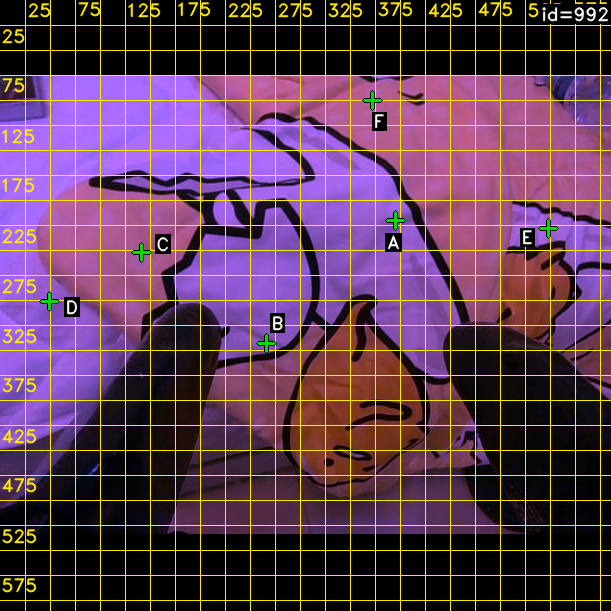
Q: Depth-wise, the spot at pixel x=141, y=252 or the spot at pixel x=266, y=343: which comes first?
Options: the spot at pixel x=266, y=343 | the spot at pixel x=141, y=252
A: the spot at pixel x=141, y=252
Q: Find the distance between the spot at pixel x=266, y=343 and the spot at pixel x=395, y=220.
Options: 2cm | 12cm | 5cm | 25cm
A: 12cm
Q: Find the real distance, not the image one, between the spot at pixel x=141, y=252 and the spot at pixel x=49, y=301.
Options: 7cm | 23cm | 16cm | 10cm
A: 7cm
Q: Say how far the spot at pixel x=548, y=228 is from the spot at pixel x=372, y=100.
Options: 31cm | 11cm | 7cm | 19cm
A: 19cm
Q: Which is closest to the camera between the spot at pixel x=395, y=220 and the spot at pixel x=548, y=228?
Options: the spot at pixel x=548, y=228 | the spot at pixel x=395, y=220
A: the spot at pixel x=395, y=220
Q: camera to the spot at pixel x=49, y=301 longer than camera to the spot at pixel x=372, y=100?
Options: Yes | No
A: No
